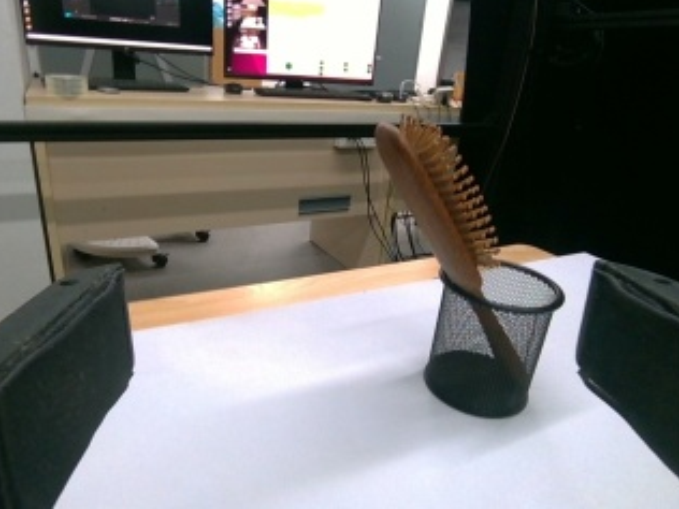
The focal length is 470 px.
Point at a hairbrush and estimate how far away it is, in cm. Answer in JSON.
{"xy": [435, 183], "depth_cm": 29.0}
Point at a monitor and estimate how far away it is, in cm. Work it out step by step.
Pixel: (301, 37)
Edges: (224, 40), (377, 40)
Apparent span = 377 - 224 = 153 px
Actual span ≈ 61.0 cm
Distance = focal length · actual span / apparent span = 470 · 61.0 / 153 = 187.4 cm
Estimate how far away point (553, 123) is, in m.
1.488
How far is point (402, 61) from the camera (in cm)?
497.2
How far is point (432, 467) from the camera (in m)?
0.309
